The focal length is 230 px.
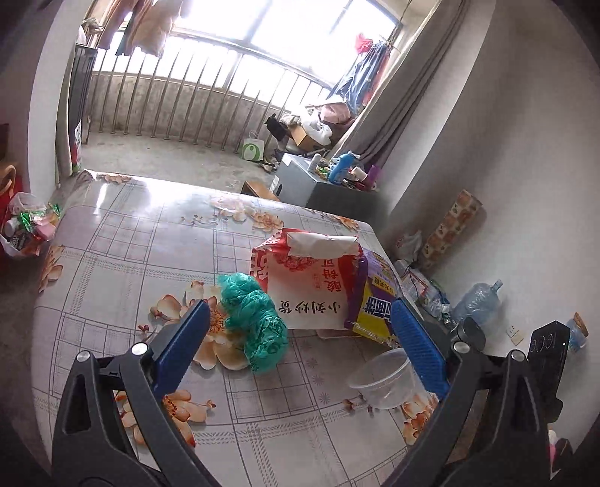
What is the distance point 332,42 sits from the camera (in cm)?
185.1

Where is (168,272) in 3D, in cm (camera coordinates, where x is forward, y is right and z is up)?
(27.0, -17.9, -4.5)

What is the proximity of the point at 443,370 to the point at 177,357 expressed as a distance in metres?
0.101

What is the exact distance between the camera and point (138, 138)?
63.38 inches

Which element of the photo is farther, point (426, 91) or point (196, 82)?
point (196, 82)

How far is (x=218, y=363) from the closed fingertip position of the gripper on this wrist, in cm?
15.5

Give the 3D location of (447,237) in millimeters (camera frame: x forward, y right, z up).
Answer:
(1499, 1094, 8)

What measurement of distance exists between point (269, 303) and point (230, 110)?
2.238 m

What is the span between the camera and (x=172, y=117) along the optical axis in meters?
1.717

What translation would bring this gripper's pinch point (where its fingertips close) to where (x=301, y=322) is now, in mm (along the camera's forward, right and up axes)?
(148, 0, -71)

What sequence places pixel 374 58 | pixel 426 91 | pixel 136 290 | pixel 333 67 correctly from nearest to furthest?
pixel 136 290, pixel 426 91, pixel 374 58, pixel 333 67

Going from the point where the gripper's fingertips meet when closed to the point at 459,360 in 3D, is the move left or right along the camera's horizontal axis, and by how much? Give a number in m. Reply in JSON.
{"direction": "right", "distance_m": 0.056}

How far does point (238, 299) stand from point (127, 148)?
1.970 meters

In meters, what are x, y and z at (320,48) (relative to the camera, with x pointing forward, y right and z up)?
(1.883, 0.199, 2.082)

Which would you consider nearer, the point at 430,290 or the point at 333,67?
the point at 430,290

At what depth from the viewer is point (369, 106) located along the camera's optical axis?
4.274ft

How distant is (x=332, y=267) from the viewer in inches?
14.53

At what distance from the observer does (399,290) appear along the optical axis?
1.205ft

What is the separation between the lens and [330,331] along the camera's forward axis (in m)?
0.300

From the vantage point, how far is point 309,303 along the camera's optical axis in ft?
0.993

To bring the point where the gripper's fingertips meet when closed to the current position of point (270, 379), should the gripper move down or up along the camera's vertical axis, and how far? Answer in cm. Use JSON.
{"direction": "down", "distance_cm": 12.1}

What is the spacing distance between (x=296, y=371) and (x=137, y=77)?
7.909 feet

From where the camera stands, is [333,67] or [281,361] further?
[333,67]

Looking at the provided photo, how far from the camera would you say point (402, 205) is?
4.842 ft

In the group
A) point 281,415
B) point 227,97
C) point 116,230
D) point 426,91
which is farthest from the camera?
point 227,97

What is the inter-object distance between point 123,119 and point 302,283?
236.9 cm

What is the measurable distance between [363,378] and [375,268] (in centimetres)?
16.9
